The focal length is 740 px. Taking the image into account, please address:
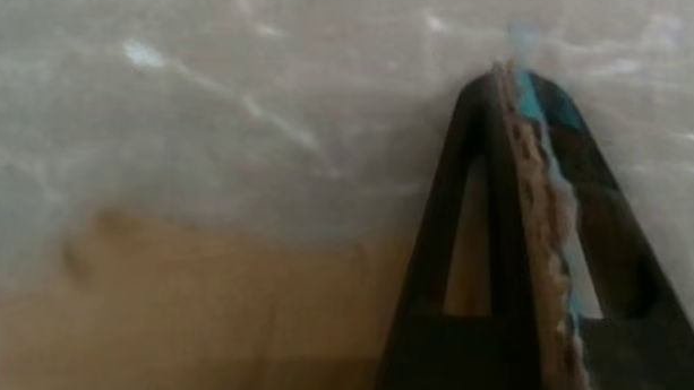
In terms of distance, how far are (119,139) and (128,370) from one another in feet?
0.125

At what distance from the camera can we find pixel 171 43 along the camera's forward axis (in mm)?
134

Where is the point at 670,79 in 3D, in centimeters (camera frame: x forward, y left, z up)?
(12.2, -5.7, 2.0)

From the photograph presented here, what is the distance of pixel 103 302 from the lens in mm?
125

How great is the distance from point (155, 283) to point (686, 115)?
9.3cm

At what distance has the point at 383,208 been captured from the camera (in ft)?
0.406

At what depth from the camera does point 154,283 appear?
12.5 centimetres

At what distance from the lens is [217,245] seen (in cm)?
12.5

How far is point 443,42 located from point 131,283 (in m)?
0.065

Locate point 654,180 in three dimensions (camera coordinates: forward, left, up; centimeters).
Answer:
(11.9, -5.2, 0.2)

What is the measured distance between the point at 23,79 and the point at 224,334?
0.189ft

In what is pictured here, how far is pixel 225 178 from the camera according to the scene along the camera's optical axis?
0.419ft

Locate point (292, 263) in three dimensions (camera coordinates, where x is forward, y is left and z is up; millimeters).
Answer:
(123, 8, -11)

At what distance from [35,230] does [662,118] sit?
0.352ft

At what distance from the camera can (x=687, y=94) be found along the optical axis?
0.121 meters

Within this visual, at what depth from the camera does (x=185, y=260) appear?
0.125 m

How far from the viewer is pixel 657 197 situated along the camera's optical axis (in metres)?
0.119

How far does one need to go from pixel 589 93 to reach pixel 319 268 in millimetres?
55
